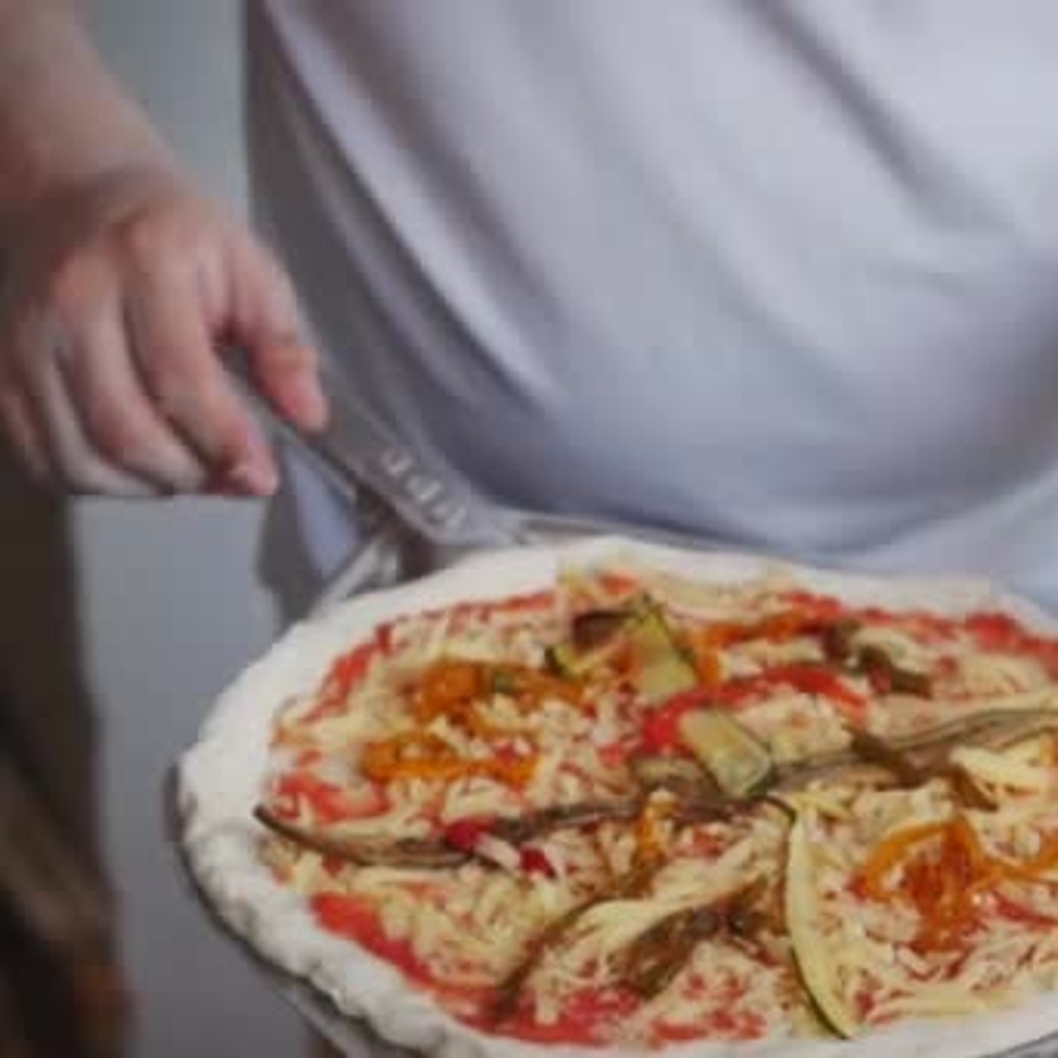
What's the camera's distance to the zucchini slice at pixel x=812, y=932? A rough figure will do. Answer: 129 centimeters.
